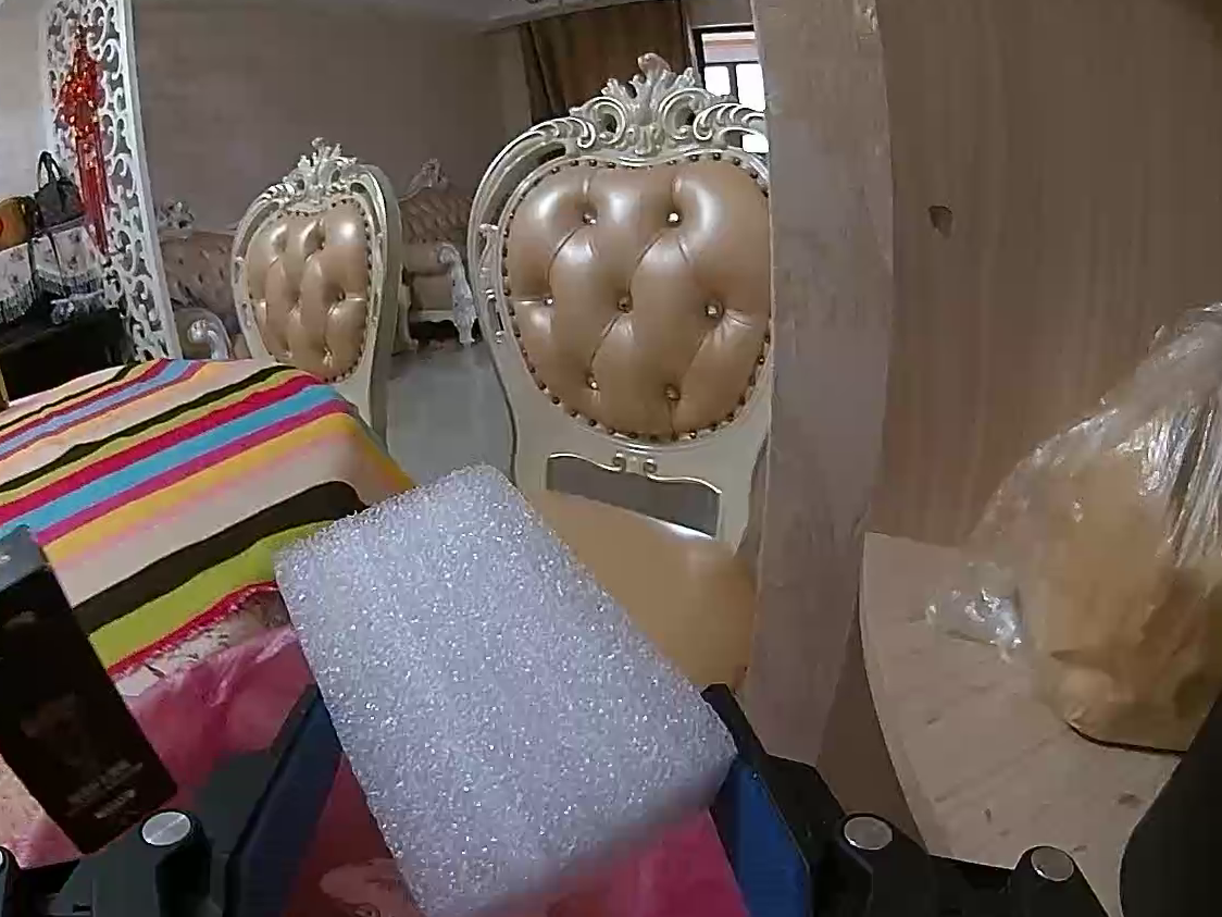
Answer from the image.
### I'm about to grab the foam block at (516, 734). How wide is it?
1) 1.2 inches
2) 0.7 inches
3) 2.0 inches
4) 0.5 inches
3

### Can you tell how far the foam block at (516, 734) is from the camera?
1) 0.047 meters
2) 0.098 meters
2

